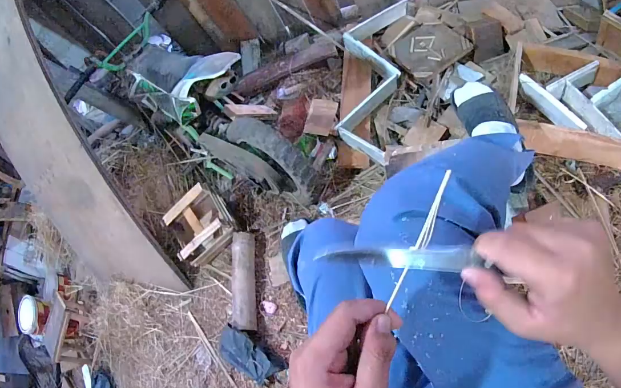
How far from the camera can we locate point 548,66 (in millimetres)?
930

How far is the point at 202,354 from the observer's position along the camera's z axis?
1.093 m

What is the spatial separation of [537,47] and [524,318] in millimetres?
1103

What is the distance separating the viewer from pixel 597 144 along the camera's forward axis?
0.699 m

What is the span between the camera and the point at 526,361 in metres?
0.259

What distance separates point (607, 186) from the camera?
0.705 meters

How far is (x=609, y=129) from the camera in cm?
71.0

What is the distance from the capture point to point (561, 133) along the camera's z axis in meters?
0.742

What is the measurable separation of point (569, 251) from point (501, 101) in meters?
0.626

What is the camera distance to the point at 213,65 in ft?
2.436

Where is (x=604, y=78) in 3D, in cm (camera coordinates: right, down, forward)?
(94.5, -45.3, 83.7)

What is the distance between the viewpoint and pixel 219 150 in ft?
3.837

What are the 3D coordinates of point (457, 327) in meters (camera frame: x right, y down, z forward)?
(0.128, 0.118, 0.275)

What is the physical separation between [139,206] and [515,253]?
4.406 ft

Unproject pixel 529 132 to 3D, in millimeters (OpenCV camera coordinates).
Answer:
(571, -186, 803)
